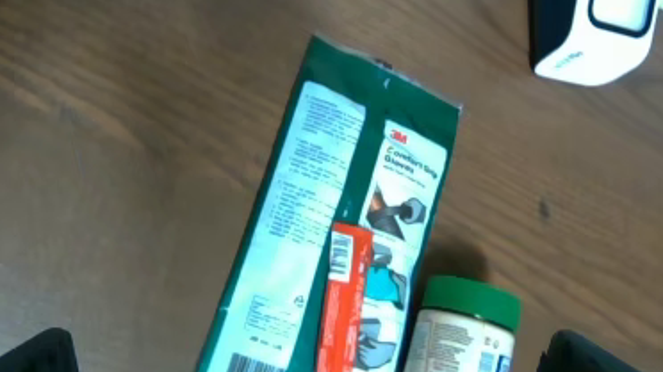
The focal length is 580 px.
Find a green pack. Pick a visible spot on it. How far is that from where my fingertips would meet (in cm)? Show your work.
Where the fingertips would meet: at (298, 361), depth: about 9.5 cm
Green pack: at (364, 137), depth: about 43.2 cm
Ahead = object depth - fingertip depth = 43.2 - 9.5 = 33.7 cm
Right of the fingertips: about 4.6 cm
Down from the fingertips: about -4.8 cm
Distance = sqrt(ahead^2 + right^2 + down^2) = sqrt(33.7^2 + 4.6^2 + (-4.8)^2) = 34.3 cm
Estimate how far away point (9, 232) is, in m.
0.35
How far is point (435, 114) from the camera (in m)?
0.47
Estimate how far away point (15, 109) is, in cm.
36.1
